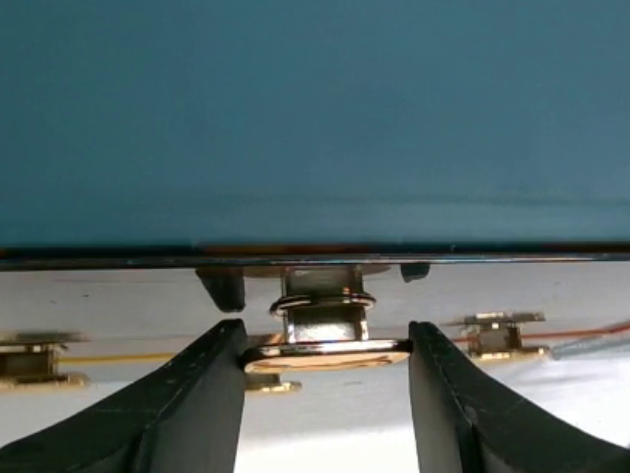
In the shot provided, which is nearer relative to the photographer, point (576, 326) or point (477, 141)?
point (477, 141)

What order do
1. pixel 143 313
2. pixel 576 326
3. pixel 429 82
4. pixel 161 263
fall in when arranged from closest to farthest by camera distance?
pixel 161 263, pixel 429 82, pixel 143 313, pixel 576 326

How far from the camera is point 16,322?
0.150 metres

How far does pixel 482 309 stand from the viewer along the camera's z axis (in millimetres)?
184

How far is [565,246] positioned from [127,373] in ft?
0.713

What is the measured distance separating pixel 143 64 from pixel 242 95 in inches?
0.74

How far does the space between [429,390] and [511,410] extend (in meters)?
0.021

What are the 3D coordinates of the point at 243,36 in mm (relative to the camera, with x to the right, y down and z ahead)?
(-14, -39, 122)

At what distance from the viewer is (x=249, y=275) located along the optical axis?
117 millimetres

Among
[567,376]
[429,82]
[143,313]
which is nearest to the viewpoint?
[429,82]

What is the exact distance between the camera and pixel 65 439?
0.078 metres

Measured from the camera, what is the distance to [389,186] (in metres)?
0.116

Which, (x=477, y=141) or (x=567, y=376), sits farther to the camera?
(x=567, y=376)

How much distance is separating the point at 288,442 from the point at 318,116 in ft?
0.787

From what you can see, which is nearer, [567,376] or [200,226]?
[200,226]

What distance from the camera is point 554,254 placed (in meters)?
0.118

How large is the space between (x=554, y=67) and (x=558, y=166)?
2.5cm

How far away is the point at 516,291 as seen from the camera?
15.4cm

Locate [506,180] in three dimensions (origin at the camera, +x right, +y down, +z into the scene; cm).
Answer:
(3.9, -1.1, 12.1)

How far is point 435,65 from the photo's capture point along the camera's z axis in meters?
0.128

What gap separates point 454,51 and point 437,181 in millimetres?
32

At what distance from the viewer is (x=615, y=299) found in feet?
0.582

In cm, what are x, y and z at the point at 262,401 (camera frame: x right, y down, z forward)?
(-2.8, 8.8, 32.2)
